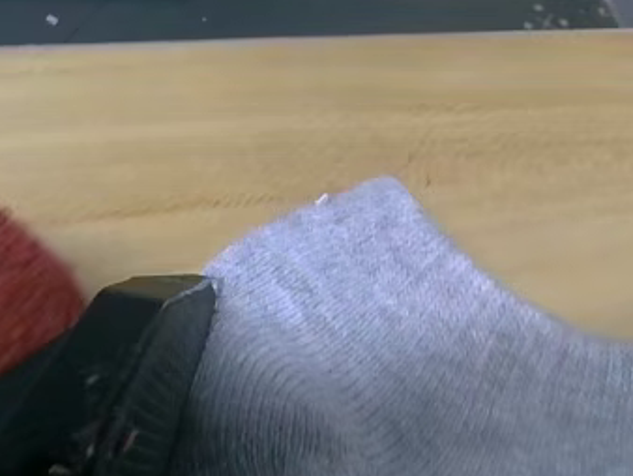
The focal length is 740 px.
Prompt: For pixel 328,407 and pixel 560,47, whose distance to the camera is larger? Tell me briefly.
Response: Probably pixel 560,47.

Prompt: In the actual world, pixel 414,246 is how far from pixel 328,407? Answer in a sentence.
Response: It comes to 0.033 metres.

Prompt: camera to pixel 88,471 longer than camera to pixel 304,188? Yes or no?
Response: no

